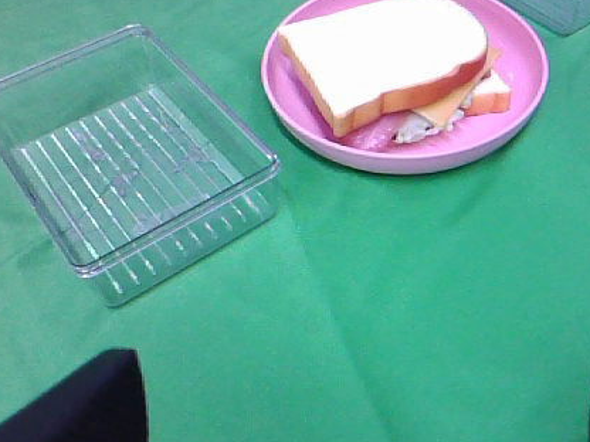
### Looking at this photo, what's the depth of the slice @ <373, 60> in cm?
49.0

### Looking at this photo, what's the depth of the plate in cm?
50.1

### The slice @ <373, 60> — how wide is it in reality in cm?
13.6

